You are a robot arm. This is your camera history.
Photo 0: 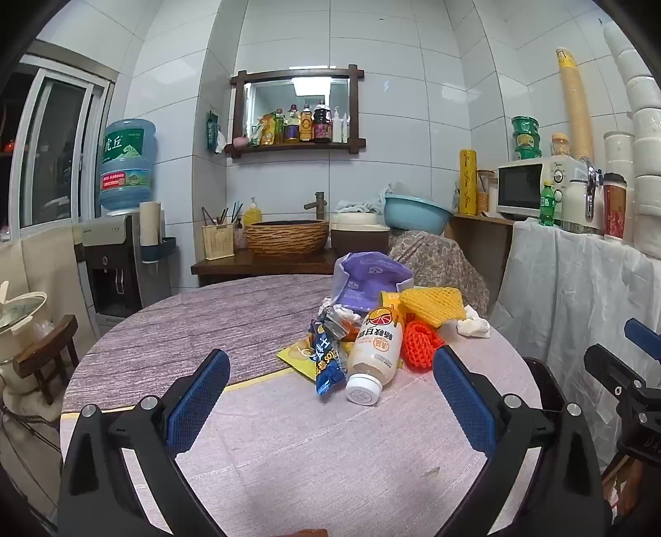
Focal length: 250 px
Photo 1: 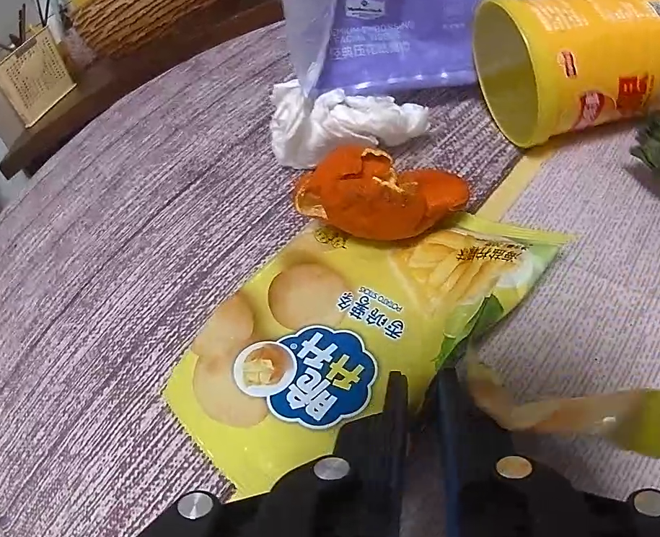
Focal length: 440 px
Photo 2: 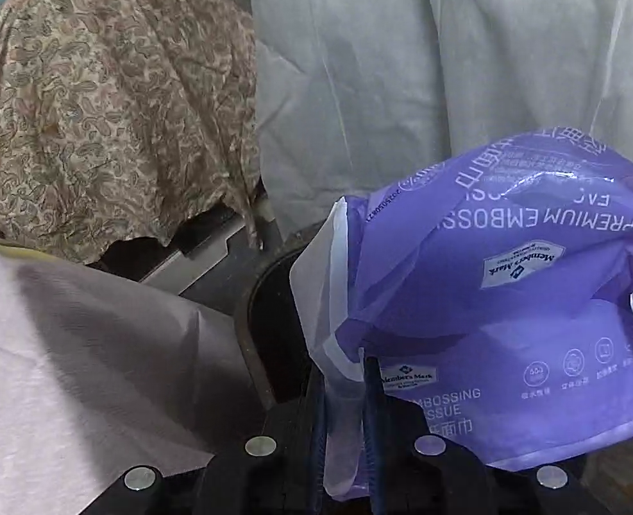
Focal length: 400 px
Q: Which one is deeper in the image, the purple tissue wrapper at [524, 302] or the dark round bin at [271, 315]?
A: dark round bin
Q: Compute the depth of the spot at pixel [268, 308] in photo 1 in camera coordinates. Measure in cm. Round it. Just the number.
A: 16
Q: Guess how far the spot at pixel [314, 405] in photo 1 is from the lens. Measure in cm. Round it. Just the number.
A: 13
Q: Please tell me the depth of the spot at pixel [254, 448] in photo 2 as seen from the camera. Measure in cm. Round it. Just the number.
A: 8
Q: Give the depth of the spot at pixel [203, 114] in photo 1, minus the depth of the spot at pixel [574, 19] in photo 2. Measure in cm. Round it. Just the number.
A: 15
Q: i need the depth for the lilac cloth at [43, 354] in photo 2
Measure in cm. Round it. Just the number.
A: 13
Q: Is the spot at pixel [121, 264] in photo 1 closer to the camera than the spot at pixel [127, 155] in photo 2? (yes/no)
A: Yes
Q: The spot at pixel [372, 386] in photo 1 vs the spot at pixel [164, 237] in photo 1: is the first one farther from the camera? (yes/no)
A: No
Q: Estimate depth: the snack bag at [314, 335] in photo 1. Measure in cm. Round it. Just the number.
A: 15
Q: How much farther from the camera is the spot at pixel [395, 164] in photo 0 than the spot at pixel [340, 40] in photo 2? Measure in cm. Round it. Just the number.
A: 93
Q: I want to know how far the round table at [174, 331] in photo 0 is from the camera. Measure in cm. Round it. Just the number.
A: 40
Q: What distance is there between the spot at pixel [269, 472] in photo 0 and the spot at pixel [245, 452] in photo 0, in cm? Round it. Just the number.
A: 3
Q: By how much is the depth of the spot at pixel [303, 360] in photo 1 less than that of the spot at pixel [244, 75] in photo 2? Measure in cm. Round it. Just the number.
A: 56
